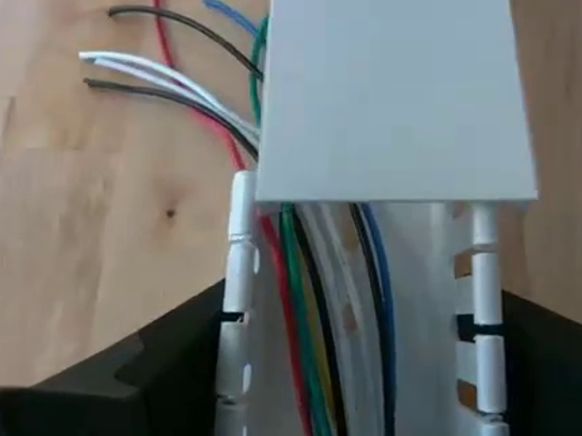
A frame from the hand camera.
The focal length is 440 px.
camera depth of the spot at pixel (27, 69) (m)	0.171
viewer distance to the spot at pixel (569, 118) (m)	0.145
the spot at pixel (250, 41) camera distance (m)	0.164
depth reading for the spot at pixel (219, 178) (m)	0.151
